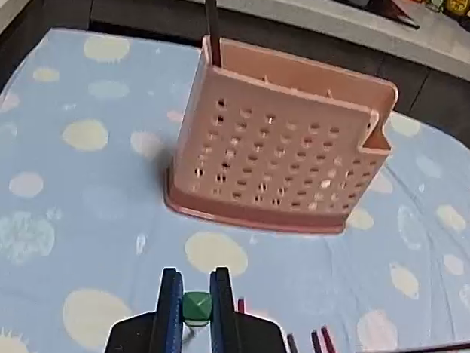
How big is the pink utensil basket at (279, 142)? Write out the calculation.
Real size ~ 15.7 cm
Edge pixels: (261, 228), (306, 60)
Apparent size = sqrt((306 - 261)**2 + (228 - 60)**2) = 174 px
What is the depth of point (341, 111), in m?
0.35
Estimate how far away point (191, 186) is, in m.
0.40
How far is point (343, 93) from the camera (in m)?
0.41
